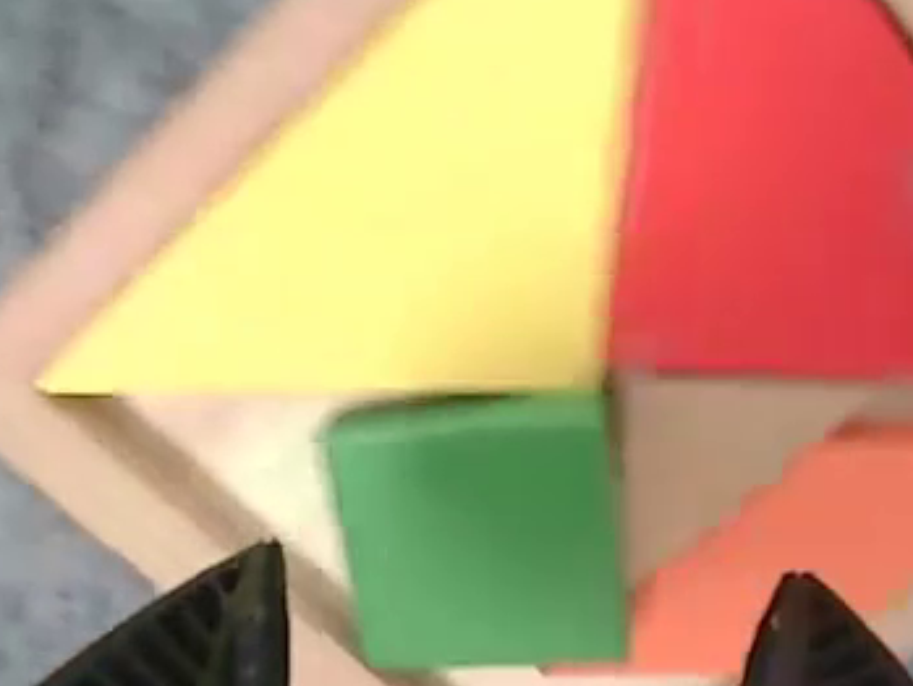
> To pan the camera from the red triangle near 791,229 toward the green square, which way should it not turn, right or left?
Right
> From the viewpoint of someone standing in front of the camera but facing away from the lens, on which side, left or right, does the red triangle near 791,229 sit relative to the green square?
Right
